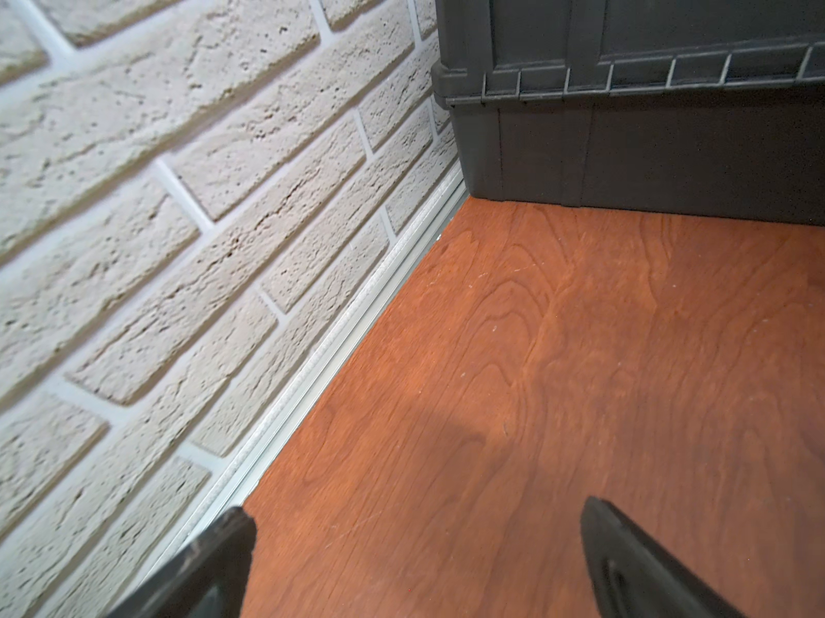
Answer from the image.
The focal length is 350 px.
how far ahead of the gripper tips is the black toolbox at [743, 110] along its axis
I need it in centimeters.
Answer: 17.7
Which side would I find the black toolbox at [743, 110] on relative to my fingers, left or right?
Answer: right
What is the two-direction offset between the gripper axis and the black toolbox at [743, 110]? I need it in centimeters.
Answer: right by 19.5, then up by 9.7
